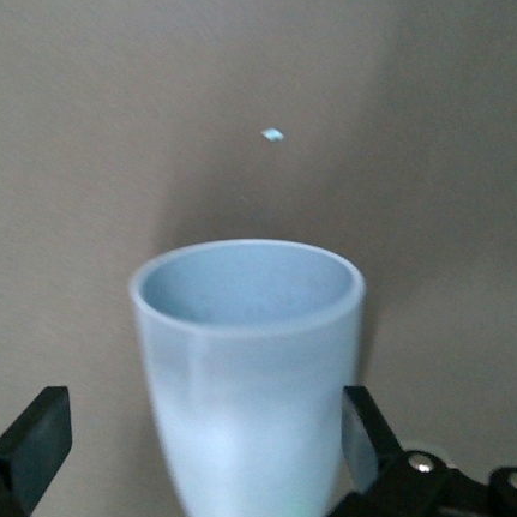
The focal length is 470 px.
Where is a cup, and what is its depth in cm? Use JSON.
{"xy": [263, 390], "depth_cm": 13.9}
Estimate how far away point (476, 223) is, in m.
0.194
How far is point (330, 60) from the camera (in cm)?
18.3
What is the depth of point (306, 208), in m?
0.195
